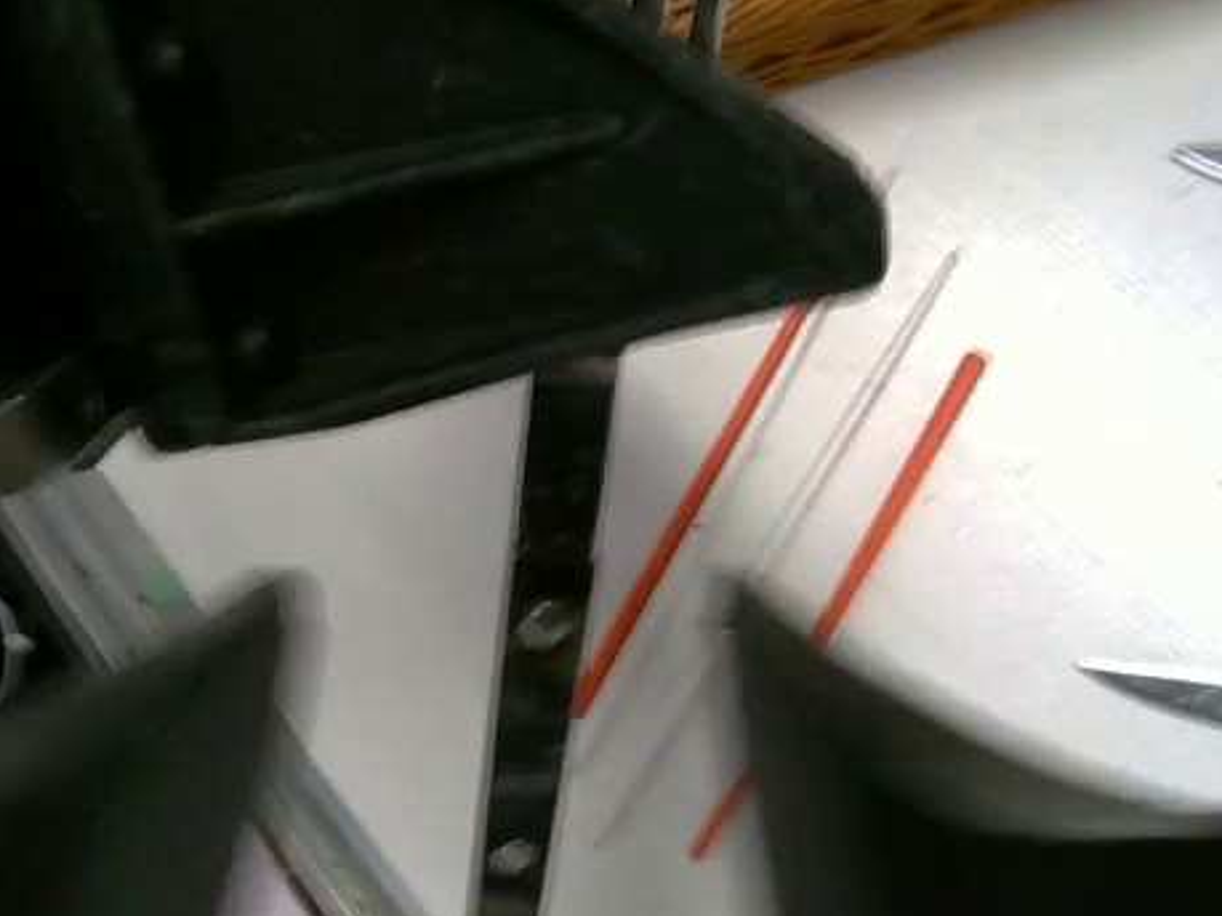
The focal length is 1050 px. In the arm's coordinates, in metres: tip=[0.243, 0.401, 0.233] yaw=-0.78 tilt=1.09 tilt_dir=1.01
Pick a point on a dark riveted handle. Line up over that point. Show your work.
Dark riveted handle: at (547, 704)
Going straight down, the gripper lands at: (507, 595)
Offset right in the picture ≈ 0.002 m
Offset up in the picture ≈ -0.015 m
Picture right, in the arm's axes = (cos(yaw), sin(yaw)) = (cos(-0.78), sin(-0.78)) = (0.711, -0.703)
Picture up, in the arm's axes = (-sin(yaw), cos(yaw)) = (0.703, 0.711)
Move = offset right × picture right + offset up × picture up = 0.002 × (0.711, -0.703) + (-0.015) × (0.703, 0.711) = (-0.009, -0.012) m
Target = tip + move = (0.243, 0.401) + (-0.009, -0.012) = (0.234, 0.389) m
Distance to move = √((-0.009)² + (-0.012)²) = 0.015 m
Lined up before moving (within 0.02 m)? 0.015 < 0.02, so yes
